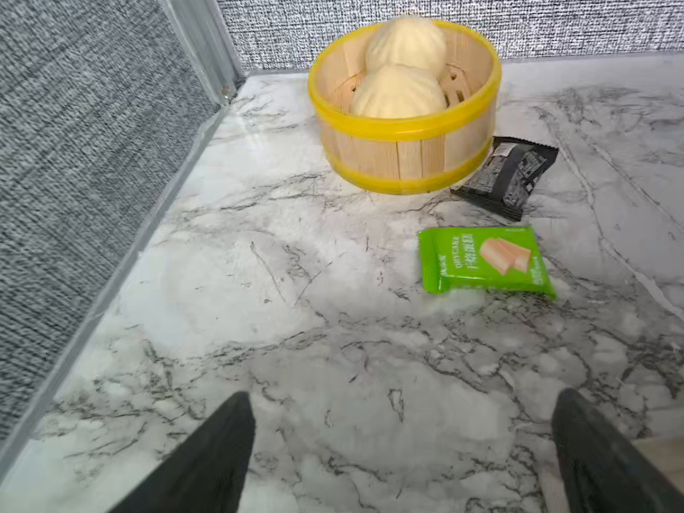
gripper opening for the green snack packet at [484, 263] (mm): 41
the green snack packet at [484, 263] real-world length (mm): 76
distant one of the black packet at [508, 177], the green snack packet at [484, 263]: black packet
camera depth of the yellow round basket (mm): 259
